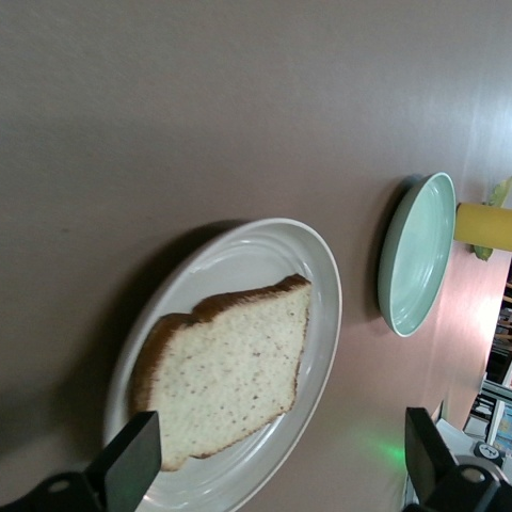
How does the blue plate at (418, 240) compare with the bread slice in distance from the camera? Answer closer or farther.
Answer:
Farther
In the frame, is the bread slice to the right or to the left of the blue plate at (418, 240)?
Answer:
Left
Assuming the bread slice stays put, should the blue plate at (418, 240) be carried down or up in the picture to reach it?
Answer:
Down
